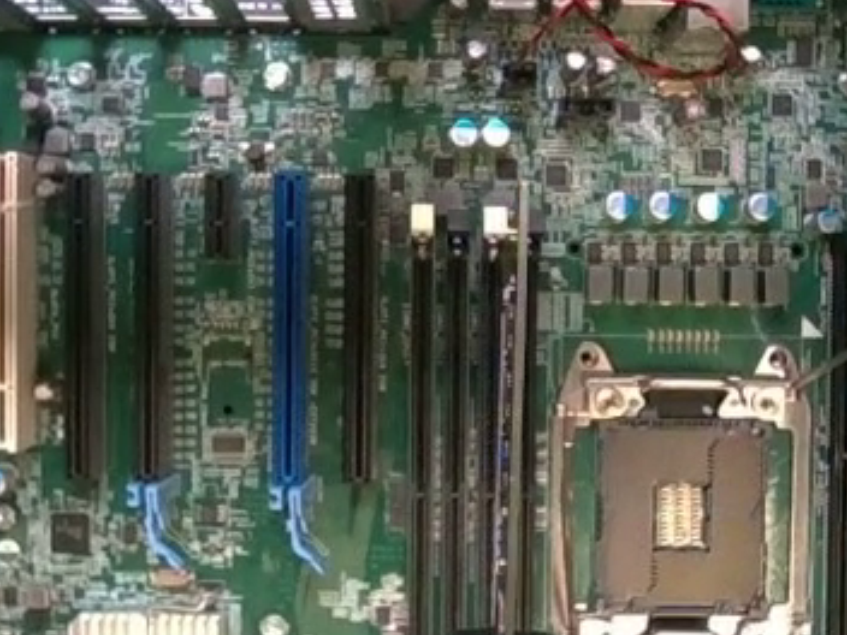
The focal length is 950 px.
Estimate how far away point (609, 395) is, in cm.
28.0
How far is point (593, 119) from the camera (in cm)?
28.0
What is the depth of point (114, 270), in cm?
28.4
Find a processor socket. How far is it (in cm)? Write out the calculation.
Pixel: (677, 508)
Edges: (549, 517), (809, 517)
Size in pixels = 809 − 549 = 260 px
Real size ≈ 7.9 cm
Distance from the camera = focal length × real size / size in pixels = 950 × 7.9 / 260 = 28.9 cm
